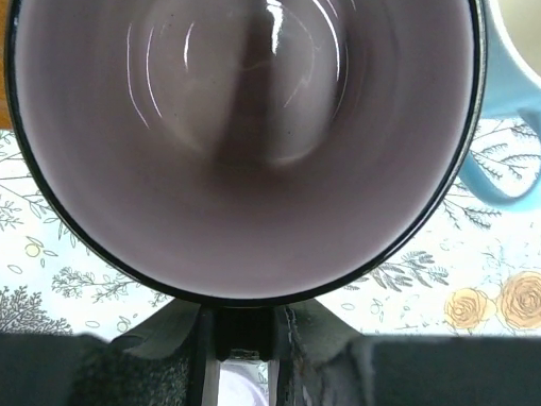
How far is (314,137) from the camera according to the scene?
15.3 cm

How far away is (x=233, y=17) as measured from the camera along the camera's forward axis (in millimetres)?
150

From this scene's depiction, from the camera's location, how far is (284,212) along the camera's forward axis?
0.374ft

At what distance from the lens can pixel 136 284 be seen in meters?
0.226

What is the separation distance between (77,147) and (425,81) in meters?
0.081

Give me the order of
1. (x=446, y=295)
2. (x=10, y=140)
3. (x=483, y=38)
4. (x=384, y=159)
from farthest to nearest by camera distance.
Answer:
1. (x=446, y=295)
2. (x=10, y=140)
3. (x=384, y=159)
4. (x=483, y=38)

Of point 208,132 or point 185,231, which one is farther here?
point 208,132

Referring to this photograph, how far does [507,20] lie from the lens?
21.3 centimetres

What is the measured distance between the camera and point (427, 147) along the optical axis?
0.093m

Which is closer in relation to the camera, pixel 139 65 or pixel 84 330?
pixel 139 65

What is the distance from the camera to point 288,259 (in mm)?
100

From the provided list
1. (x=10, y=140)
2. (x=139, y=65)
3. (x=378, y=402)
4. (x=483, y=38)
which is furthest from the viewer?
(x=10, y=140)

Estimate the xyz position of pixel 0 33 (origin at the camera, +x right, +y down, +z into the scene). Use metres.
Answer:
(-0.135, -0.085, 0.201)

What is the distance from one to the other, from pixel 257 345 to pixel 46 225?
15.6 cm

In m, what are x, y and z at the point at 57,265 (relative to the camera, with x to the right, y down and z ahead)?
(-0.116, 0.034, 0.219)

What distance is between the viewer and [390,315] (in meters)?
0.250

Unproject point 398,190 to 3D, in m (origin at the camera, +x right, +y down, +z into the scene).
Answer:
(0.029, -0.003, 0.096)

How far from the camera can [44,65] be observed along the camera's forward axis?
8.5 centimetres

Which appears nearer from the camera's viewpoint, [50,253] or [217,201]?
[217,201]

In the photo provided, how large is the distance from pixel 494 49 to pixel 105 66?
0.380ft

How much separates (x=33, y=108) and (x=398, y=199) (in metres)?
0.080

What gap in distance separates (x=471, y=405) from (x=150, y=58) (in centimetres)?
14.0

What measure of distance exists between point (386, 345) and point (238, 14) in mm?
143
